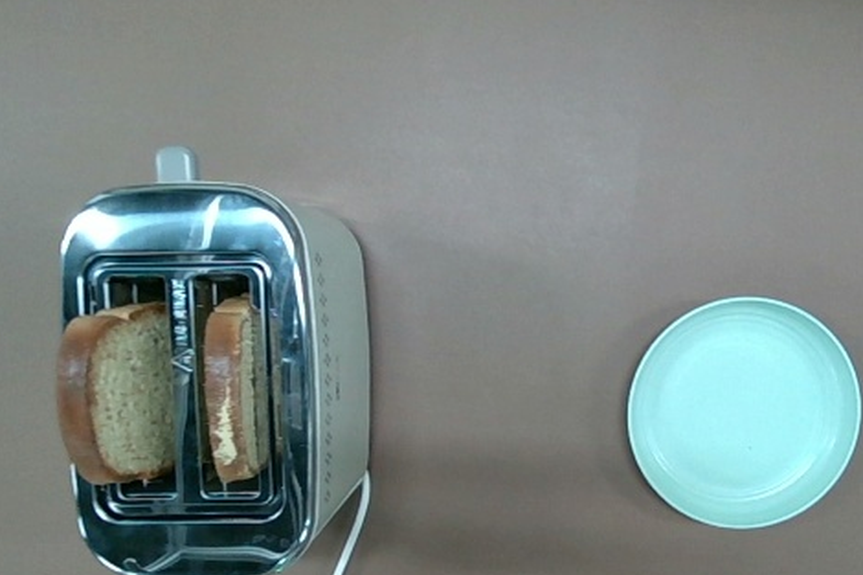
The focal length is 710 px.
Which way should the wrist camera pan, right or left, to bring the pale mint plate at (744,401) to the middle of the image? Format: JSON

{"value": "right"}

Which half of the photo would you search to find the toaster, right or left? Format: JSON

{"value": "left"}

